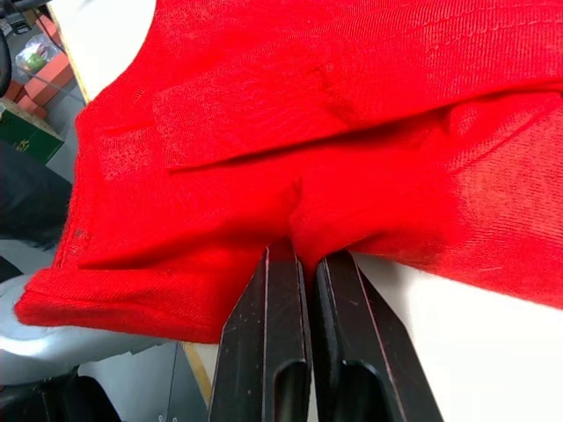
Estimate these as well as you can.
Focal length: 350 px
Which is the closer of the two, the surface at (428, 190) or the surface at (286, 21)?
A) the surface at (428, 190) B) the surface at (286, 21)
A
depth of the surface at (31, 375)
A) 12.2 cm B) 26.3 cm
B
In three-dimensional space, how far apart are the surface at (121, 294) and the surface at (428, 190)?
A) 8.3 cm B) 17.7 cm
A
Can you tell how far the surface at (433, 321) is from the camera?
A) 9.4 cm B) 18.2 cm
A
